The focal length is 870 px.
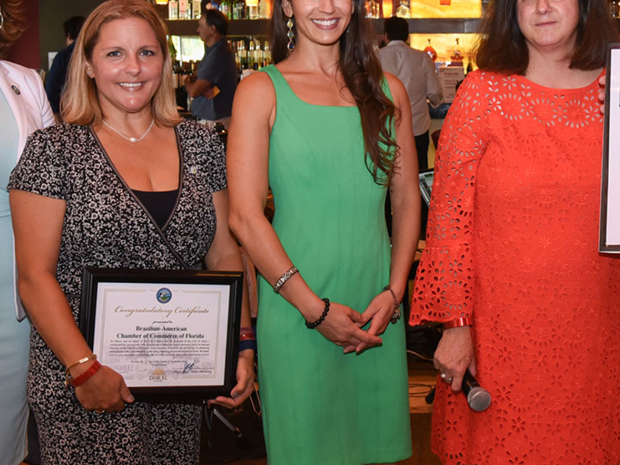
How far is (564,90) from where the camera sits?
6.67 feet

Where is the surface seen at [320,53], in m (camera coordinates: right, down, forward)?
(0.03, -0.47, 2.27)

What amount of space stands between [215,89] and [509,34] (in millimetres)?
5196

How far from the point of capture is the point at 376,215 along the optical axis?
226cm

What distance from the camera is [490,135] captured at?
2040 mm

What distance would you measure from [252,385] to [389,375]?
14.2 inches

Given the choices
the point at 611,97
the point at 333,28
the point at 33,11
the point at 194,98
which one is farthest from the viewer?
the point at 33,11

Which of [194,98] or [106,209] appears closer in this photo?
[106,209]

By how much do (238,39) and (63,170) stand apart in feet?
29.1

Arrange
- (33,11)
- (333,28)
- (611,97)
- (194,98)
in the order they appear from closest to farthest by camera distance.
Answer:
(611,97) < (333,28) < (194,98) < (33,11)

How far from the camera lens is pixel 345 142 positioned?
86.5 inches

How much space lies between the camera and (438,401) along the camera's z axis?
2280 mm

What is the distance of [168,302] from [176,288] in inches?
1.4

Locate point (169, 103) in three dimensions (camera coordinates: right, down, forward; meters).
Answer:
(-0.35, -0.33, 2.22)

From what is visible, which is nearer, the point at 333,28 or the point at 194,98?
the point at 333,28

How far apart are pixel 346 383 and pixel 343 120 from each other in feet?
2.23

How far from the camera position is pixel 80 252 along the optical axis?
2.01 m

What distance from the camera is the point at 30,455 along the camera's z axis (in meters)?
3.18

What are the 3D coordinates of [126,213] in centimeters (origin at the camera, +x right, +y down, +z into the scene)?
(-41, -4, 199)

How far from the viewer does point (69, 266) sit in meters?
2.03

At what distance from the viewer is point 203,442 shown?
3852mm

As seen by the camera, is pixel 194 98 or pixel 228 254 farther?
pixel 194 98

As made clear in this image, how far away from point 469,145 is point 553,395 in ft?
2.08
